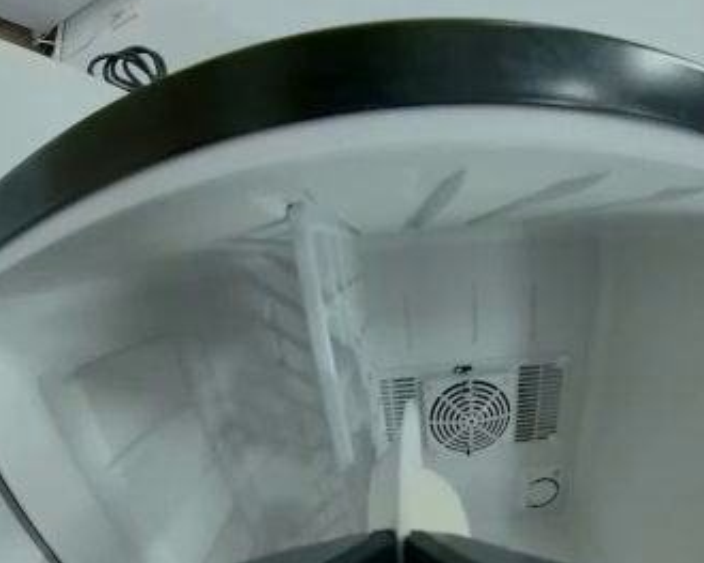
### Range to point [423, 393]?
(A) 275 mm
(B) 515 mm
A

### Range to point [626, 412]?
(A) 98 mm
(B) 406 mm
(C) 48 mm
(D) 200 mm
D

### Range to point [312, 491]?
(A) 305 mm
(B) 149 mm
A

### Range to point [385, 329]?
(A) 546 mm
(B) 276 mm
B

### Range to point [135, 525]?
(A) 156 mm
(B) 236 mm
A

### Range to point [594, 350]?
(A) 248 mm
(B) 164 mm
A

